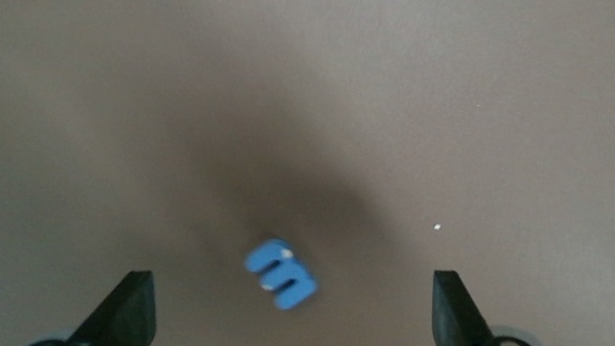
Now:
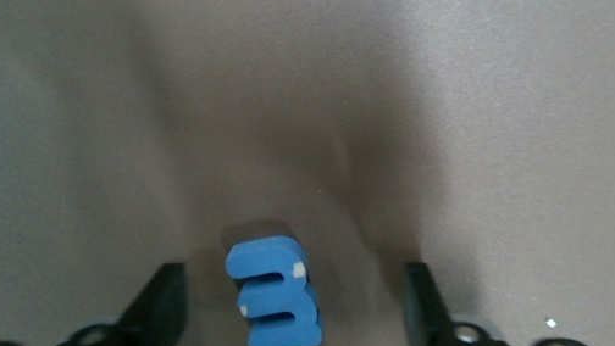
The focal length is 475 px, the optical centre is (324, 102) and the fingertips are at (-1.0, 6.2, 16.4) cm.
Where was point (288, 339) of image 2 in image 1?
[298, 293]
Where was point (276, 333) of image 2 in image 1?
[290, 292]
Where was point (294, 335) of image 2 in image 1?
[300, 290]
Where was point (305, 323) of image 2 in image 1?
[303, 280]
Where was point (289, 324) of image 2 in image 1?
[295, 285]
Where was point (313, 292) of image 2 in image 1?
[299, 262]
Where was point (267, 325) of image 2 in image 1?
[284, 290]
